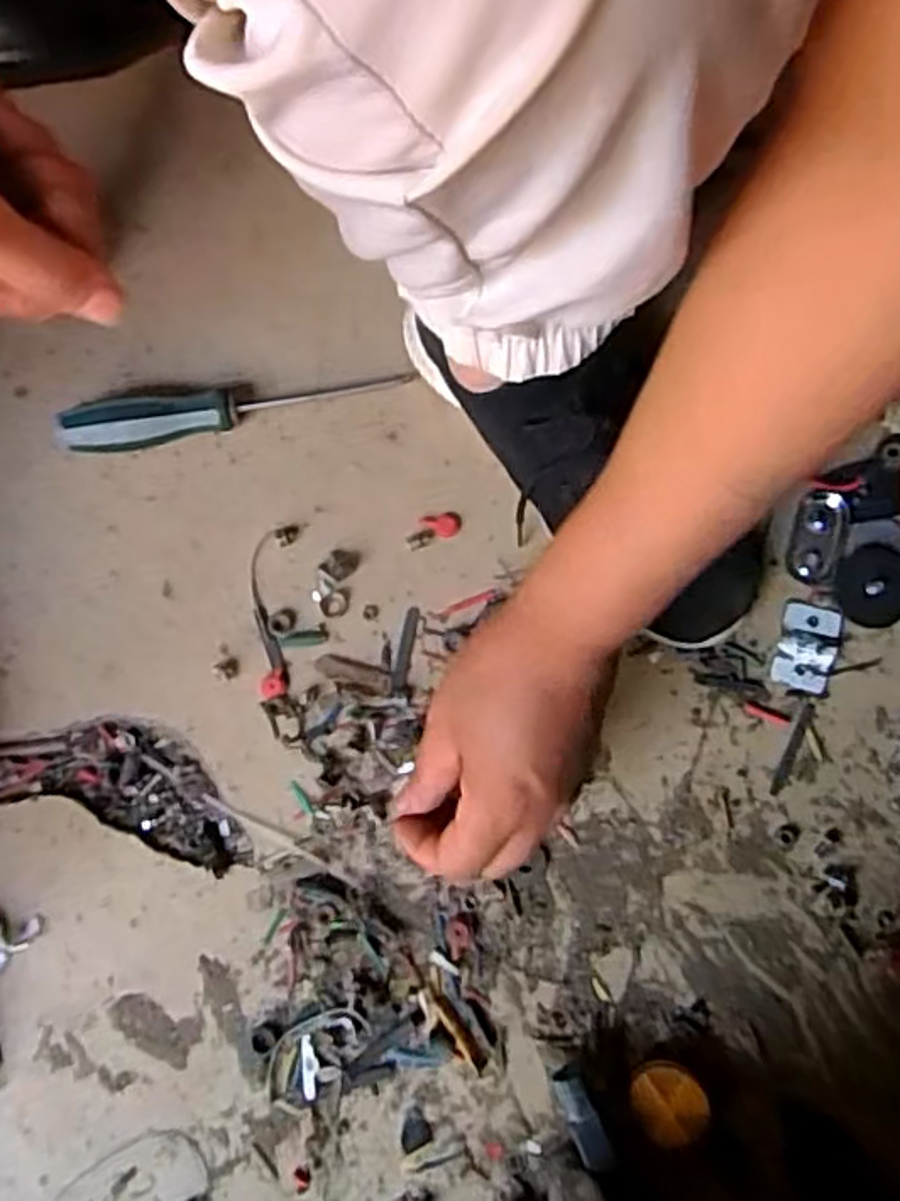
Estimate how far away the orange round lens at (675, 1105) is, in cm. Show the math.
Opposite edges: (669, 1061), (669, 1150)
Real size ~ 4.0 cm
Size in the image = 1150 - 1061 = 89 px
Focal length ~ 960 px
Distance from the camera = focal length * real size / size in the image = 960 * 4.0 / 89 = 43.1 cm
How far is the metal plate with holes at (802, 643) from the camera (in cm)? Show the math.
Opposite edges: (818, 605), (796, 694)
Real size ~ 4.7 cm
Size in the image = sqrt((818 - 796)**2 + (694 - 605)**2) = 92 px
Distance from the camera = focal length * real size / size in the image = 960 * 4.7 / 92 = 49.0 cm
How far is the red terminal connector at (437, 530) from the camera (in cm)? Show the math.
Opposite edges: (406, 540), (462, 521)
Real size ~ 3.2 cm
Size in the image = sqrt((462 - 406)**2 + (540 - 521)**2) = 59 px
Distance from the camera = focal length * real size / size in the image = 960 * 3.2 / 59 = 52.1 cm
